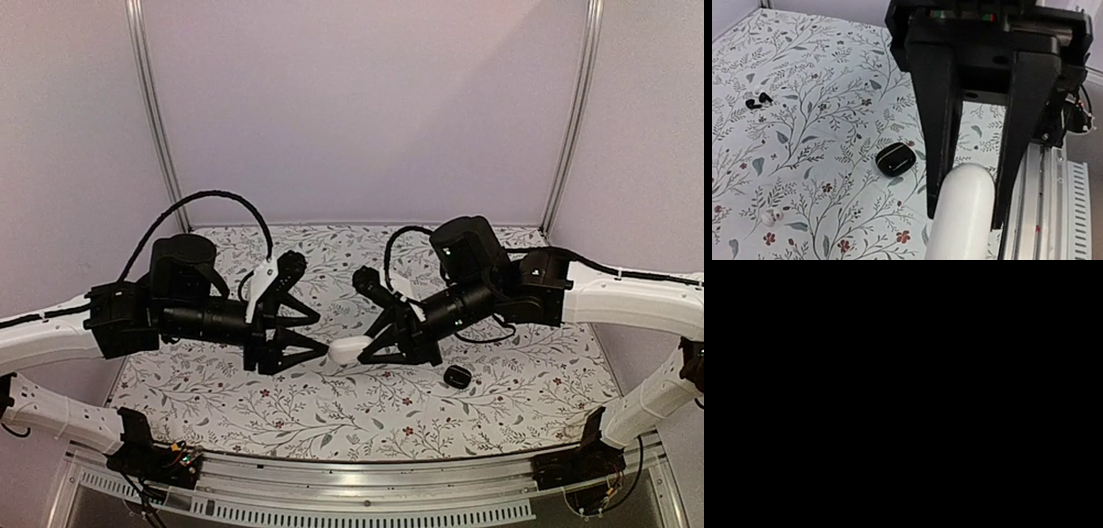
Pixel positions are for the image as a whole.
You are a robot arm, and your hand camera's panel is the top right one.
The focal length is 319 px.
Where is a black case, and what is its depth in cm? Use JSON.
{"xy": [894, 159], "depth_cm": 43.7}
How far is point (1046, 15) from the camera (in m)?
0.131
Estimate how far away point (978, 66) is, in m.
0.148
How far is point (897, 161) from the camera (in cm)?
43.6
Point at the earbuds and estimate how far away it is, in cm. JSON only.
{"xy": [752, 103], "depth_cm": 49.9}
